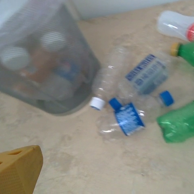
Query: find the forward offset of the blue label @ (127, 119) from the fingertips along the tool axis
[A] 0.172 m
[B] 0.082 m
Result: A
Query: Is the arm lined up on the white cap @ (97, 103), give or take 0.05 m?
[A] No
[B] Yes
Result: A
Query: how much to nudge the hand left or right for the blue label @ (127, 119)
Result: Right by 0.010 m.
Query: At what distance from the camera does the white cap @ (97, 103) appear?
[A] 0.352 m
[B] 0.494 m
Result: A
